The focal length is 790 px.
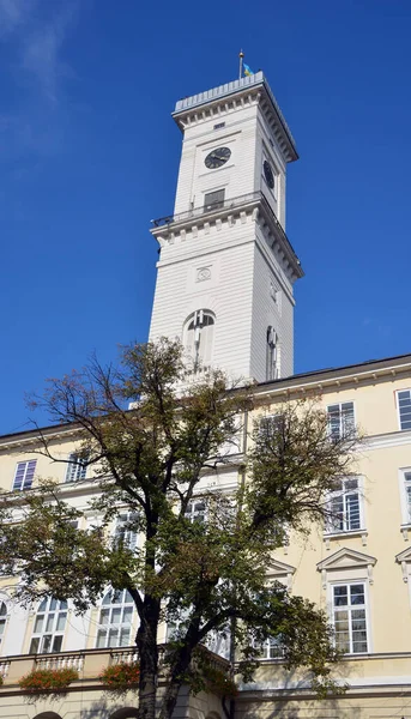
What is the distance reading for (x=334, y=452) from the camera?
22.3m

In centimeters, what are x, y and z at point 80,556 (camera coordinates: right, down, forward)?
(-319, 504, 2017)

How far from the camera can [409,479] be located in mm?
26594

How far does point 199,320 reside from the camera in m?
42.0

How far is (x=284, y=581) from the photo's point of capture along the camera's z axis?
26.5 metres

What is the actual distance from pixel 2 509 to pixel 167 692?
26.8ft

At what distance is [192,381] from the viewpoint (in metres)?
36.4

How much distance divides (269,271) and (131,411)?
23.2 m

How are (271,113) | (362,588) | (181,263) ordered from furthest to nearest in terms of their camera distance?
(271,113), (181,263), (362,588)

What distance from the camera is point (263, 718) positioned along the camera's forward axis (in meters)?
24.5

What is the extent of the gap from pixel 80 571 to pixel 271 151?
38602 millimetres

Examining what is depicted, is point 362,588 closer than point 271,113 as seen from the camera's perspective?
Yes

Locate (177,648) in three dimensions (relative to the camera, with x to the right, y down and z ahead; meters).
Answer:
(-0.70, 7.34, 20.00)

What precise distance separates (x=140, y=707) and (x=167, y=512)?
4865 millimetres

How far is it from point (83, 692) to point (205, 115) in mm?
39700

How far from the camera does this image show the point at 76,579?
20141 mm

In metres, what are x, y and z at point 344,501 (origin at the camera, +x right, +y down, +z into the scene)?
(4.78, 4.88, 27.12)

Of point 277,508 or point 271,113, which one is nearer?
point 277,508

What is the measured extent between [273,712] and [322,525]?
6042 mm

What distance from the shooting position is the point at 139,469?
21672mm

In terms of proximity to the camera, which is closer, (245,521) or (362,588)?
(245,521)

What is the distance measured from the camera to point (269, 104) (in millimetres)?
52656

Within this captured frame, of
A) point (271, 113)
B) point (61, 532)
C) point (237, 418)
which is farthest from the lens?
point (271, 113)
